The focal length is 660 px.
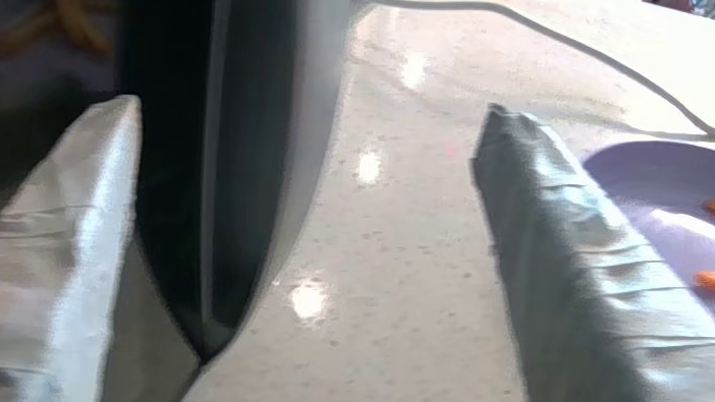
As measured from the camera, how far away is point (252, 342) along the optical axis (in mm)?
318

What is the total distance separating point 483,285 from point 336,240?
0.273 feet

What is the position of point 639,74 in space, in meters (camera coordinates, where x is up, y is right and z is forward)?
(0.108, 0.233, 0.595)

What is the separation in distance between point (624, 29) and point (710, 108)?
128 mm

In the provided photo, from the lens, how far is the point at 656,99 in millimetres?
576

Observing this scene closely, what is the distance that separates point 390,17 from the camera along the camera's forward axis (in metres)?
0.594

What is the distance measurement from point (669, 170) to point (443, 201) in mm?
166

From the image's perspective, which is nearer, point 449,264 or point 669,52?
point 449,264

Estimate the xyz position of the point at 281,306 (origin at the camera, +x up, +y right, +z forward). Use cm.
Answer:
(-5.4, -4.0, 33.8)

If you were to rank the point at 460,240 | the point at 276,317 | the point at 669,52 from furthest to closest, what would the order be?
the point at 669,52 > the point at 460,240 > the point at 276,317

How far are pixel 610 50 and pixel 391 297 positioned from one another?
39.1 cm

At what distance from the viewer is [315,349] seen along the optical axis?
0.323 meters

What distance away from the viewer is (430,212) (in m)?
0.416

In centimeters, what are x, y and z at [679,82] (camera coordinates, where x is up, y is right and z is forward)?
(10.3, 27.0, 60.7)

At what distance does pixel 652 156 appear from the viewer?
479mm

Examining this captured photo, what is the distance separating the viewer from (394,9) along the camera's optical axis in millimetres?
610

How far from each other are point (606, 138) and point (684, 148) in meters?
0.052

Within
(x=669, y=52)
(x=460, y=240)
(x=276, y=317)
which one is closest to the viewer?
(x=276, y=317)

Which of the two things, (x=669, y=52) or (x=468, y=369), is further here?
(x=669, y=52)

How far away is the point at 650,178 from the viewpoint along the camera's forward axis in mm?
478

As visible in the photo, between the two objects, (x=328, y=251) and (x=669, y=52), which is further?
(x=669, y=52)

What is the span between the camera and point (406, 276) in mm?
372

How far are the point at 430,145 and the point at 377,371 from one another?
0.637 ft
